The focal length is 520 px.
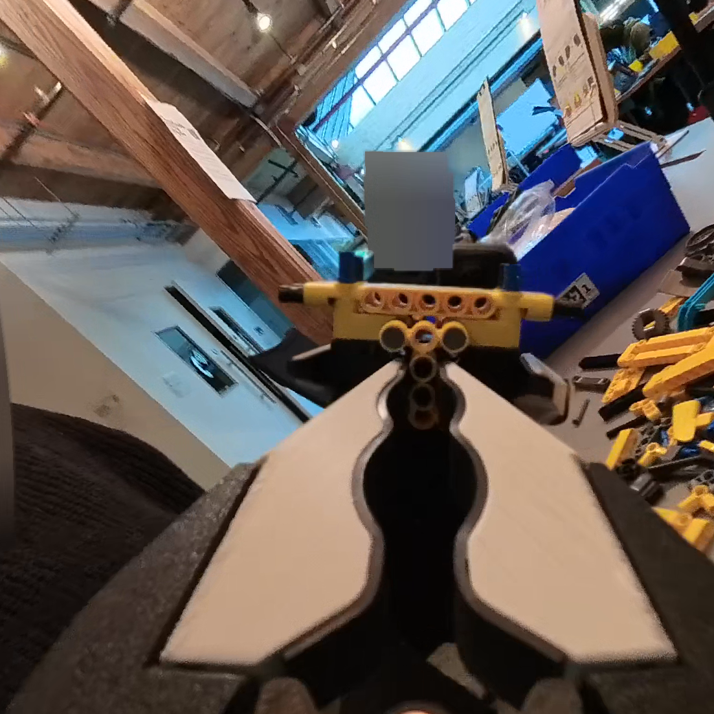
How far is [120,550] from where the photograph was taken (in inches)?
10.87

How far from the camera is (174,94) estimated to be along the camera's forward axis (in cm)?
544.9

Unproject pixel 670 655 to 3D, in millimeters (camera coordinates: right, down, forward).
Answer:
(39, 37, 55)

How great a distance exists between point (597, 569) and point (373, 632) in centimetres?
3.3

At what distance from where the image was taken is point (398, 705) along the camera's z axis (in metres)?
0.233

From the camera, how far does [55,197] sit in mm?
5078

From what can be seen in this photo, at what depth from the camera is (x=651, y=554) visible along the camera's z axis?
69 millimetres

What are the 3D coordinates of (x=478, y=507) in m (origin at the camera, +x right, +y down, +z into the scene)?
(0.021, 0.026, 0.083)

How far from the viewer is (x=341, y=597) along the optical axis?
69 mm

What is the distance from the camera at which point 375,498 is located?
0.099 m

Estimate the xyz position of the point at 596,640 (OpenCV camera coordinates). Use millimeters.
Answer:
(30, 36, 58)

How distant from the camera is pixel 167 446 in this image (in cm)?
440.2

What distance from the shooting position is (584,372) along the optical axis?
45.0cm
